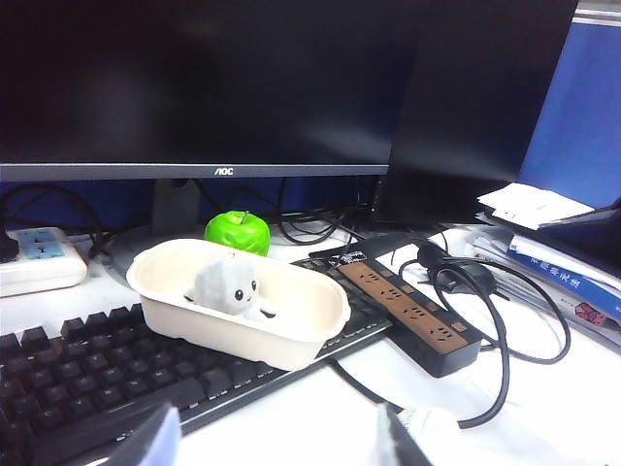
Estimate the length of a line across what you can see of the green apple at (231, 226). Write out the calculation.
Real size ≈ 7.4 cm
Opposite edges: (209, 220), (269, 237)
Size in pixels = √((269 - 209)² + (237 - 220)²) = 62 px
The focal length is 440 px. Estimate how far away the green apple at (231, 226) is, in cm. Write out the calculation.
Distance = focal length · real size / size in pixels = 440 · 7.4 / 62 = 52.5 cm
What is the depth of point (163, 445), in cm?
9.0
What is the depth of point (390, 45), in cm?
61.8
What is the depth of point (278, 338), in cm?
34.9
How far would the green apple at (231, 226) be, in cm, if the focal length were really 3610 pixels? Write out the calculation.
Distance = focal length · real size / size in pixels = 3610 · 7.4 / 62 = 430.9 cm
